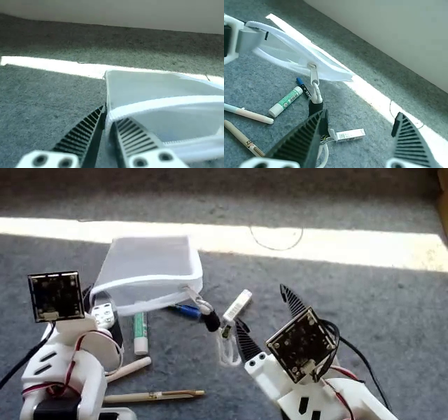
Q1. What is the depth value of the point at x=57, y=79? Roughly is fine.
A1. Approximately 14 inches.

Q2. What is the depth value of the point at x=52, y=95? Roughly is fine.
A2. Approximately 13 inches.

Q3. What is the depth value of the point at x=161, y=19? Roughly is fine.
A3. Approximately 18 inches.

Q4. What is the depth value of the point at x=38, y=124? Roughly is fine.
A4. Approximately 11 inches.

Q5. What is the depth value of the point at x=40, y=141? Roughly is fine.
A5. Approximately 11 inches.

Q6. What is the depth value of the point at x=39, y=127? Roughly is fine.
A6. Approximately 11 inches.

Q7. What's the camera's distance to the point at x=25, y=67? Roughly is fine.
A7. Roughly 15 inches.

